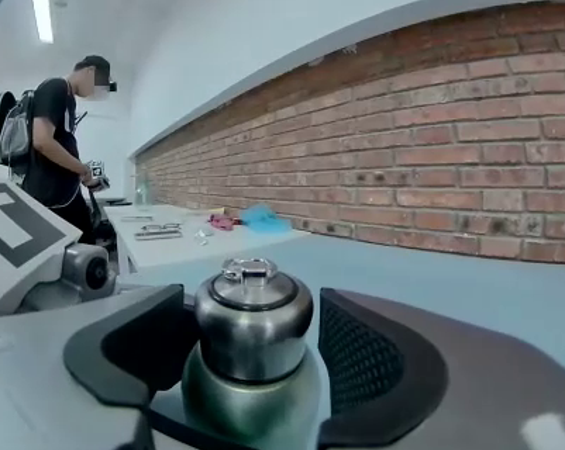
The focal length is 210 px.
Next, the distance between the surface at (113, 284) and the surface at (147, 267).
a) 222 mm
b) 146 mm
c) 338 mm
c)
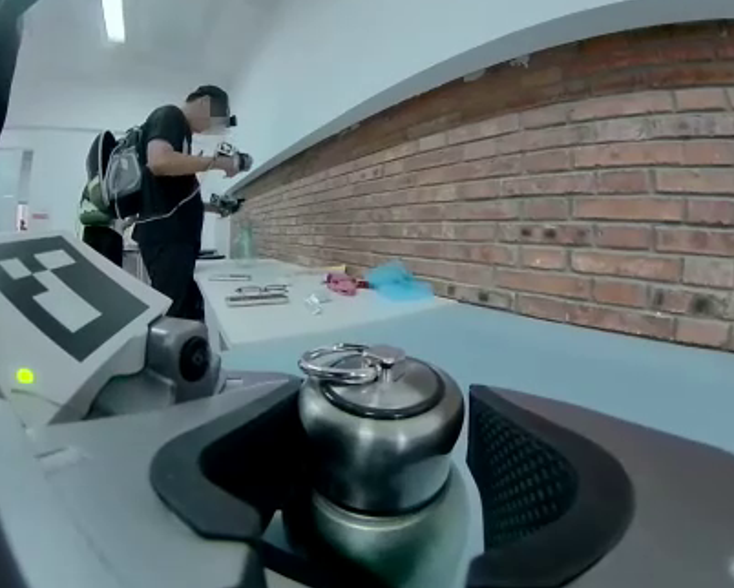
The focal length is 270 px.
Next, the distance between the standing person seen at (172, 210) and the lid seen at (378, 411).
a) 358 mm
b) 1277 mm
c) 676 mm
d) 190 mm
b)
